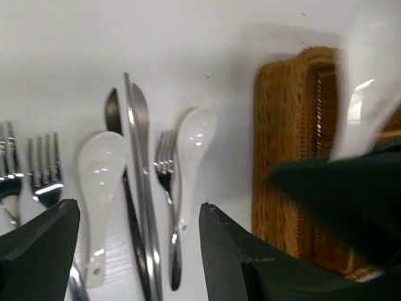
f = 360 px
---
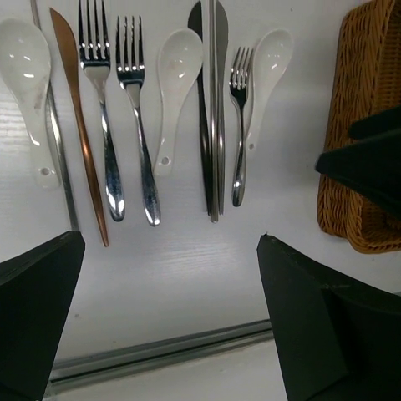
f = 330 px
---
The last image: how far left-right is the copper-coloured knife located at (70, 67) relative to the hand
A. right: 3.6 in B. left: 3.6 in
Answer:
B
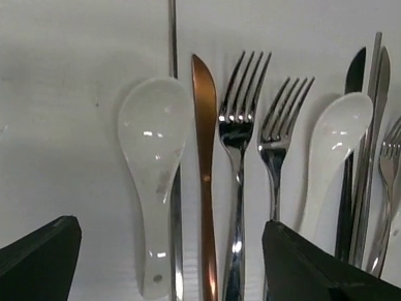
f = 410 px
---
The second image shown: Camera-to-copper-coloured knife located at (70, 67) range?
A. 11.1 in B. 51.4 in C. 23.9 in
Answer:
A
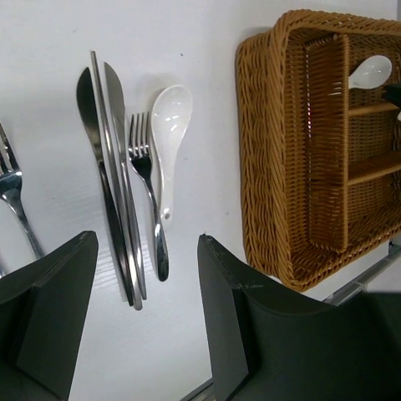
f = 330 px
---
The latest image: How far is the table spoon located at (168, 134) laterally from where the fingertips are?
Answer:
right: 0.6 in
